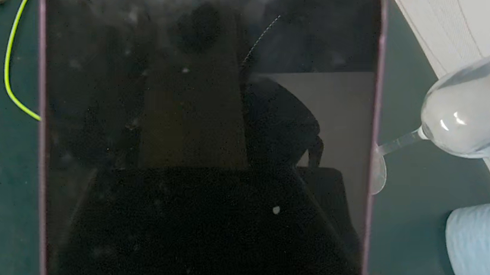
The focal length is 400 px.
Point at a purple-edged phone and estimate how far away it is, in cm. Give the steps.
Position in the image: (211, 60)
Opposite edges: (41, 189), (368, 190)
Apparent size = √((368 - 41)² + (190 - 189)²) = 327 px
Physical size ≈ 6.6 cm
Distance from the camera = focal length · physical size / apparent size = 400 · 6.6 / 327 = 8.1 cm
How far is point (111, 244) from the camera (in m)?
0.08
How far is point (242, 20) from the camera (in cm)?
7.8
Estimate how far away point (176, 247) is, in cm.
8.0
